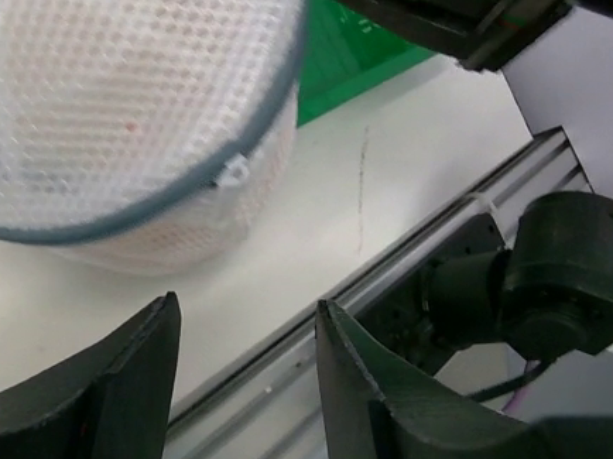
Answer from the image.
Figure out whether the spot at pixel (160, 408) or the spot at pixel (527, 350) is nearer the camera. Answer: the spot at pixel (160, 408)
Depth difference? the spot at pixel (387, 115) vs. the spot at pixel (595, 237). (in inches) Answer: 5.2 inches
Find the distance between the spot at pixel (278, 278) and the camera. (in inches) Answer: 13.6 inches
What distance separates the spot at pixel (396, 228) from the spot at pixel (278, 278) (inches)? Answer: 4.6 inches
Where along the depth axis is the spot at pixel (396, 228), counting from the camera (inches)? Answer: 16.6 inches
